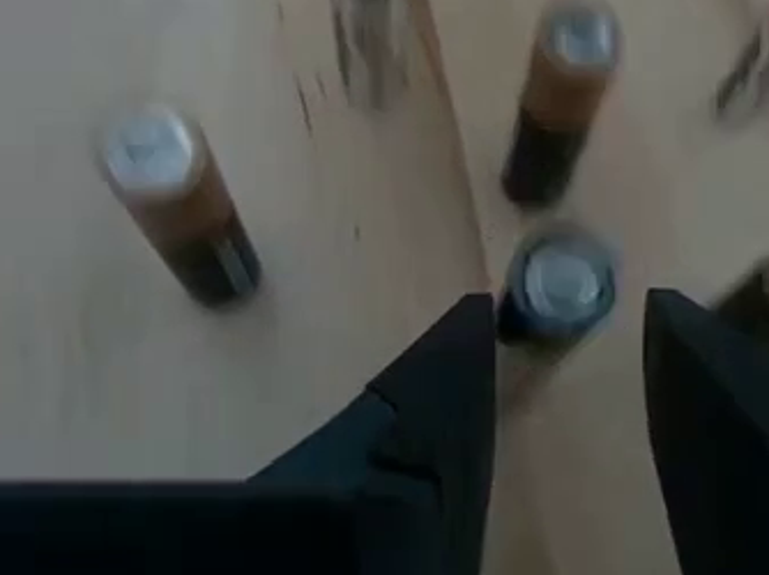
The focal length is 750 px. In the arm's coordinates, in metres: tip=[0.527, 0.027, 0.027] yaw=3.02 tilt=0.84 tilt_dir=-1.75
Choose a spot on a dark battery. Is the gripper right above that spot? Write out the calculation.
Dark battery: at (556, 304)
Going straight down, the gripper lands at: (554, 324)
Gap right in the image ≈ -0.003 m
Gap up in the image ≈ -0.003 m
Image right, in the arm's axes = (cos(yaw), sin(yaw)) = (cos(3.02), sin(3.02)) = (-0.993, 0.121)
Image up, in the arm's axes = (-sin(yaw), cos(yaw)) = (-0.121, -0.993)
Move = gap right * image right + gap up * image up = -0.003 * (-0.993, 0.121) + (-0.003) * (-0.121, -0.993) = (0.003, 0.003) m
Goal = tip + move = (0.527, 0.027) + (0.003, 0.003) = (0.530, 0.030) m
Distance to move = sqrt(0.003^2 + 0.003^2) = 0.004 m
Lined up (within 0.02 m)? 0.004 < 0.02, so yes
